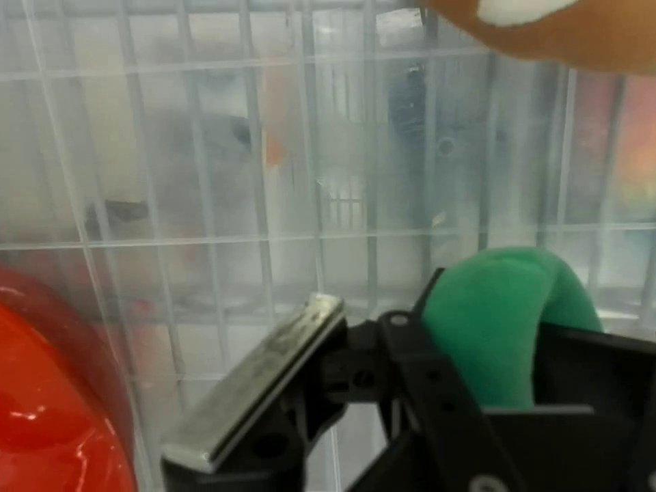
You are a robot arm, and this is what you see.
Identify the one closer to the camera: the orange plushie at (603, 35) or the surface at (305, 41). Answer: orange plushie at (603, 35)
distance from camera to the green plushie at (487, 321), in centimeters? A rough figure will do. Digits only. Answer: 11
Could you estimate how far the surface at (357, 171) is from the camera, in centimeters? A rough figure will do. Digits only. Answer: 18
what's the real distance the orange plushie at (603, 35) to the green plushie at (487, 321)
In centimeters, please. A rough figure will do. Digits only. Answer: 7
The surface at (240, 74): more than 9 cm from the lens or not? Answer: yep
